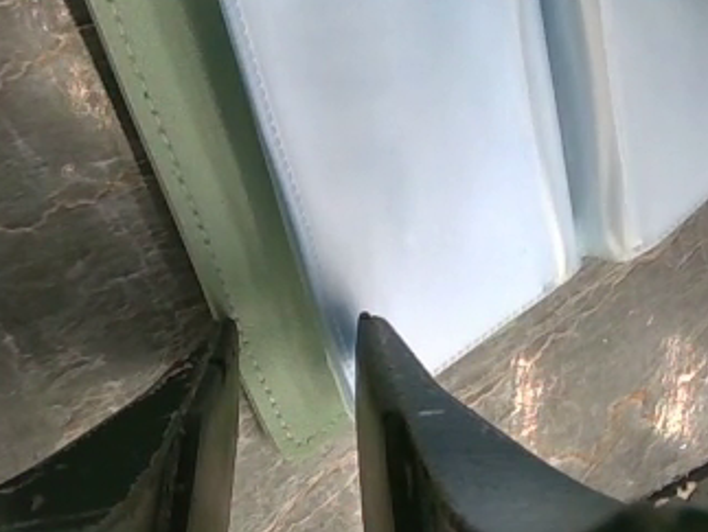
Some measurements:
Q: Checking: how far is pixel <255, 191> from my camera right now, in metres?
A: about 0.143 m
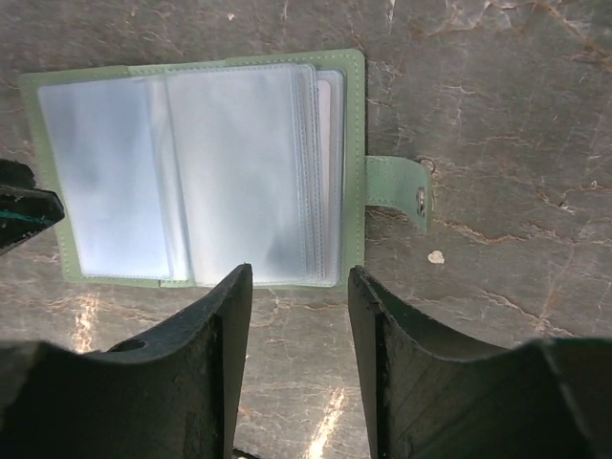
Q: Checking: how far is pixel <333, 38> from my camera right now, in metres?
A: about 0.151 m
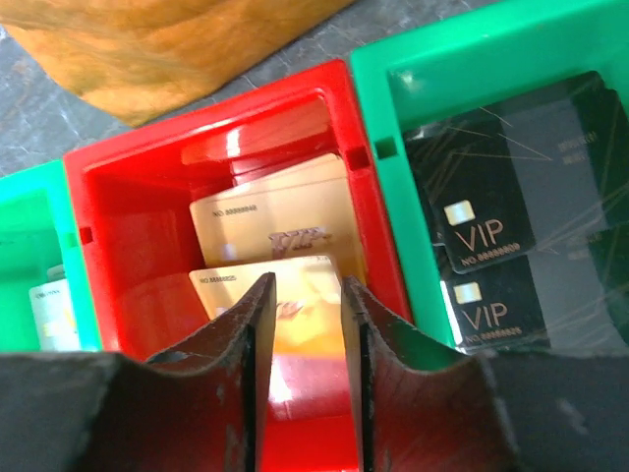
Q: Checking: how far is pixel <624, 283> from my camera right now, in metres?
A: about 0.174 m
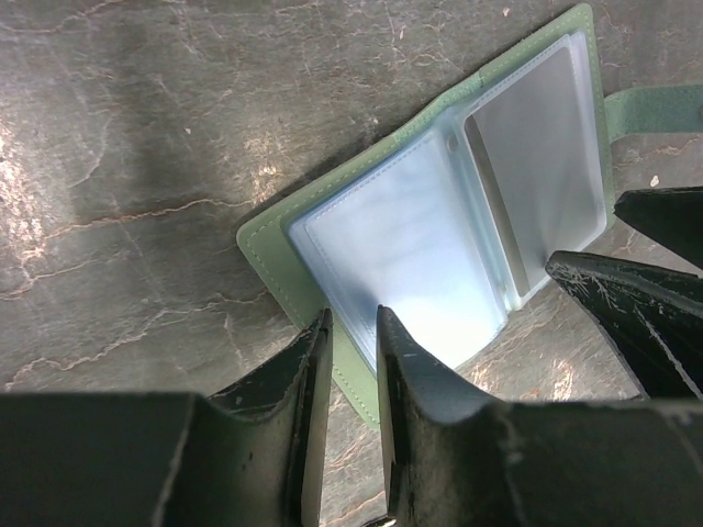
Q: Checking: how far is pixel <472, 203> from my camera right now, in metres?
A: about 0.160 m
